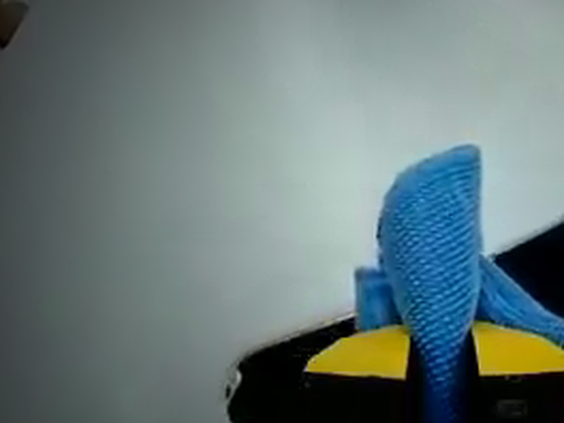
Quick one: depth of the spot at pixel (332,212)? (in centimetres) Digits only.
17.2
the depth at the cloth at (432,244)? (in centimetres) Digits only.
10.8
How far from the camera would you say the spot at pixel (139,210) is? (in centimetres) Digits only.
19.9
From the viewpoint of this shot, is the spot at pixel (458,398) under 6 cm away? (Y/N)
N
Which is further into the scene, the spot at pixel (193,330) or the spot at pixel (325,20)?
spot at pixel (325,20)
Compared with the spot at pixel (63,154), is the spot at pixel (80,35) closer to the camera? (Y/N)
N
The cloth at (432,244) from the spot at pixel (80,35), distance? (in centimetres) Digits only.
33.9
